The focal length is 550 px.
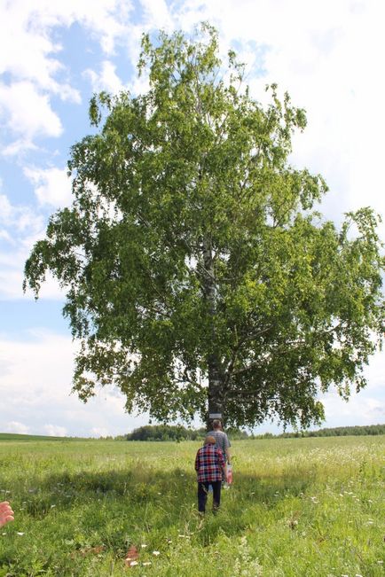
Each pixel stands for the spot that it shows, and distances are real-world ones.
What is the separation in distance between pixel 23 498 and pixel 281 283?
402 inches

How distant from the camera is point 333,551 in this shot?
9516 mm

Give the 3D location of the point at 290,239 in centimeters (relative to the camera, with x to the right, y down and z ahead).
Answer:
(326, -162, 1841)

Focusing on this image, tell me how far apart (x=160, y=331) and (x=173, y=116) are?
8.06 metres

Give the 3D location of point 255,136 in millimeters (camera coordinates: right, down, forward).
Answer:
(2312, -5562, 20188)

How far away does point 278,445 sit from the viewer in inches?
1693

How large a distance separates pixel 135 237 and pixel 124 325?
2.99 m

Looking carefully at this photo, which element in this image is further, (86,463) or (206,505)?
(86,463)

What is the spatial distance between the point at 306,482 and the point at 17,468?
12.7 m

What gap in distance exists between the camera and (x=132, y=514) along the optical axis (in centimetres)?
1420

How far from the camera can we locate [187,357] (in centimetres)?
1956

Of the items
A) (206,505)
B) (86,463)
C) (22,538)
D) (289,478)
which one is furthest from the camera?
(86,463)

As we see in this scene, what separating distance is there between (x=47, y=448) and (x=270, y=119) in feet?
104

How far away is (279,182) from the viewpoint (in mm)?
19734

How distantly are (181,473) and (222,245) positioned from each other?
8.46 m

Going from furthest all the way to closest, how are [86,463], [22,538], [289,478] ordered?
[86,463], [289,478], [22,538]

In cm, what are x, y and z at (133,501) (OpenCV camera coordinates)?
(-170, 613, 1595)

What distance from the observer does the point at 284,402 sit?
20.7 m

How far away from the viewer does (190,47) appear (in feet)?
73.6

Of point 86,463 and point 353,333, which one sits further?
point 86,463

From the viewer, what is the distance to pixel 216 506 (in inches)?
563

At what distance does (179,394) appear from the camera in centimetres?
1800
